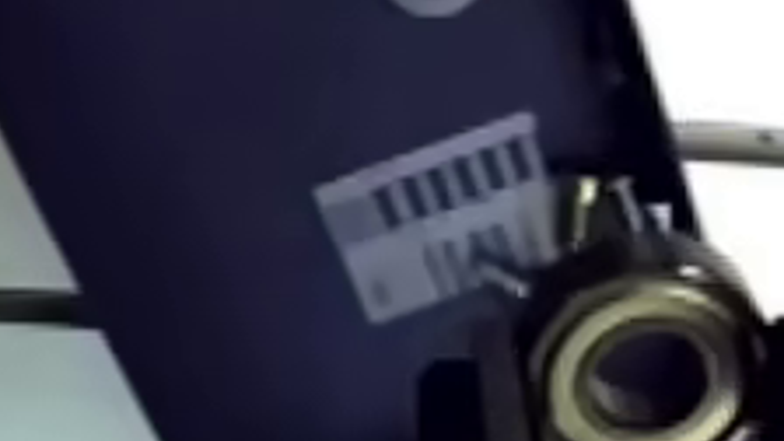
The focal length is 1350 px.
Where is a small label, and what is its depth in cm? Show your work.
Location: (432, 215)
Endpoints: (343, 256), (544, 185)
Size in pixels = √((544 - 343)² + (256 - 185)²) = 213 px
Physical size ≈ 4.7 cm
Distance = focal length × physical size / size in pixels = 1350 × 4.7 / 213 = 29.8 cm
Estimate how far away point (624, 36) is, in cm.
26.9
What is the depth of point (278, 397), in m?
0.311
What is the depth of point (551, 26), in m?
0.282
